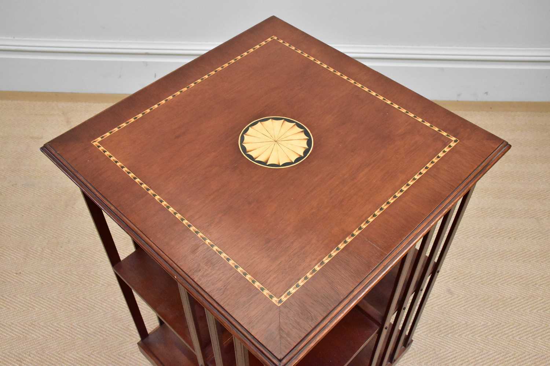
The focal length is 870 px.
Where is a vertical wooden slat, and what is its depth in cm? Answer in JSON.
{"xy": [439, 261], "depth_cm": 145.7}
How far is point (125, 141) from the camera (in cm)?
130.7
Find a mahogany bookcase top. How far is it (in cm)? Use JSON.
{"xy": [277, 178], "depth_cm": 126.2}
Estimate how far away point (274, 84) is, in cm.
140.2
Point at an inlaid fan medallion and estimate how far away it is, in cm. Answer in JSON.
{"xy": [275, 141], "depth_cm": 130.7}
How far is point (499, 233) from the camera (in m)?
1.877
